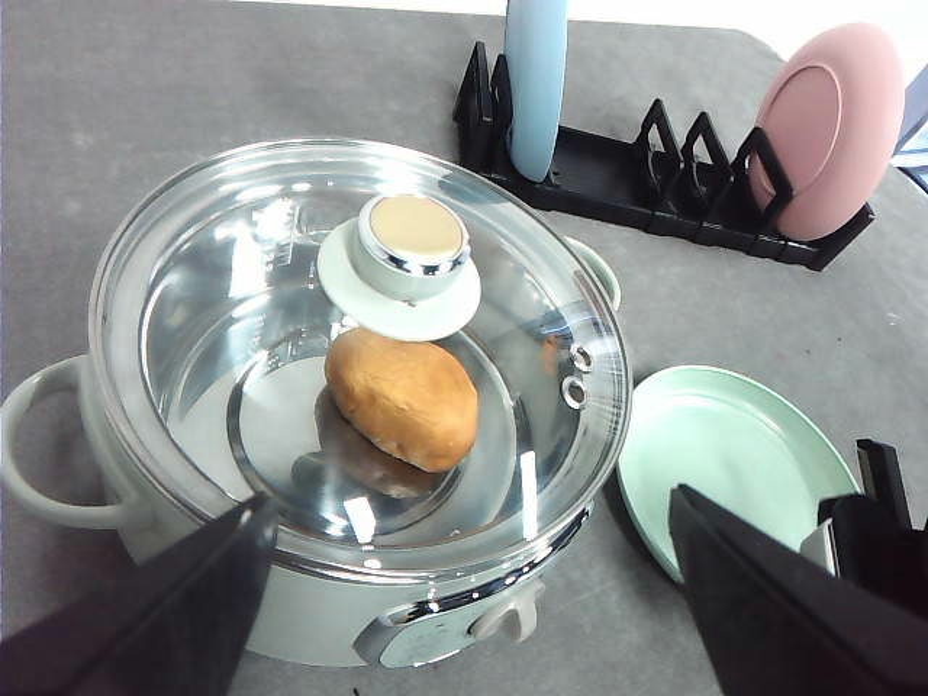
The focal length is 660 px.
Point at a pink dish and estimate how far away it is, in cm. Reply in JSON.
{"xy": [830, 116], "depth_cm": 58.7}
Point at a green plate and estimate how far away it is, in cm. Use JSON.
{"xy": [711, 431], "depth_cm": 52.5}
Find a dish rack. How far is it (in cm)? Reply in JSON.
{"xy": [635, 184], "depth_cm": 68.7}
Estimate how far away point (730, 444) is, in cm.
52.3
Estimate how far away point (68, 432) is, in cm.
37.3
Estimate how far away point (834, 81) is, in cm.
58.2
